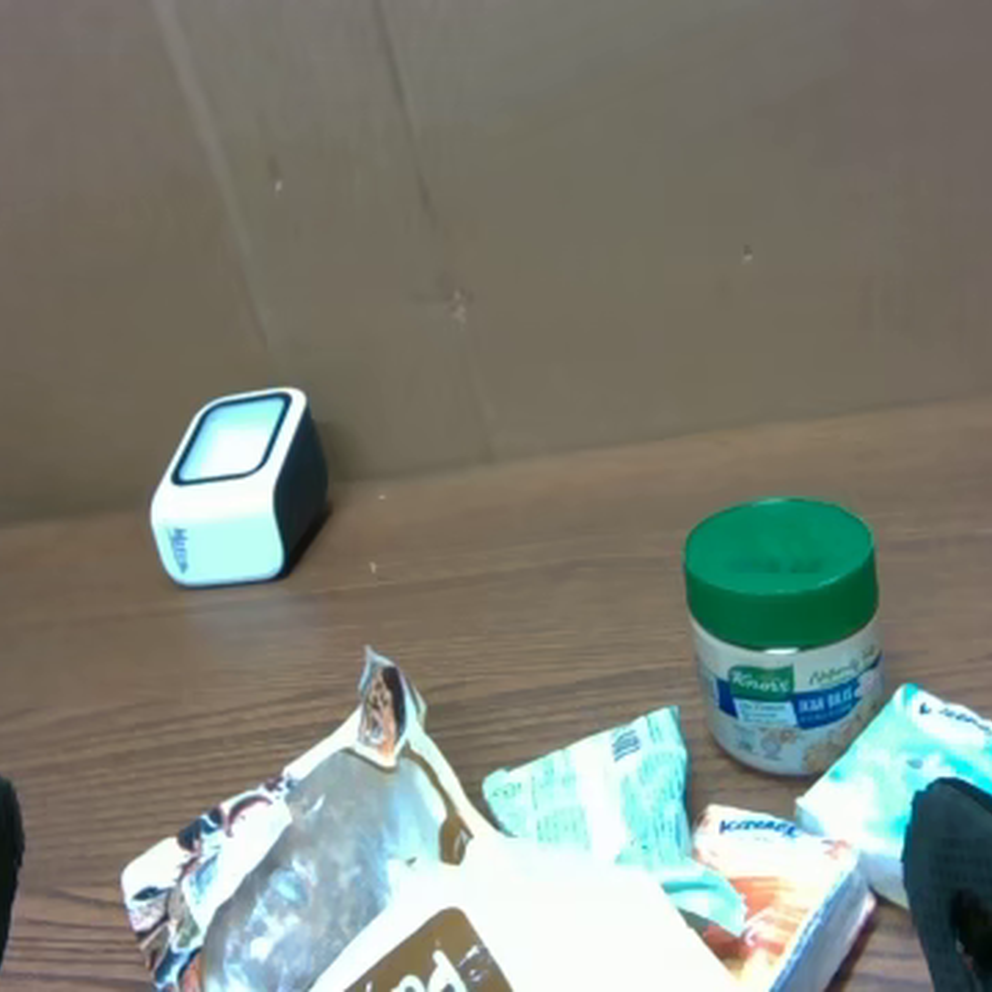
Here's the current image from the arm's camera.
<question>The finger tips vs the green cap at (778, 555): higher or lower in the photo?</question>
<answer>Lower</answer>
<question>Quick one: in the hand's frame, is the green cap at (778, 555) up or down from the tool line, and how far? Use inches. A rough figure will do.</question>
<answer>Down: 3 inches</answer>
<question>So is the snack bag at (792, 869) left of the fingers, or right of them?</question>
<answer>Right</answer>
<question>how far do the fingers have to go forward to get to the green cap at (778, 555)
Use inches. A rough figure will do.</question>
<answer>Approx. 8 inches</answer>
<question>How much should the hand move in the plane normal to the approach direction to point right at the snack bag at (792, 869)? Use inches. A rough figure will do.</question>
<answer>Right: 4 inches / down: 6 inches</answer>
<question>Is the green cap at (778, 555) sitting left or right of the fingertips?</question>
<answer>Right</answer>
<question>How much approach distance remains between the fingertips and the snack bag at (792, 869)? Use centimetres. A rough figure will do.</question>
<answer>Approx. 12 centimetres</answer>
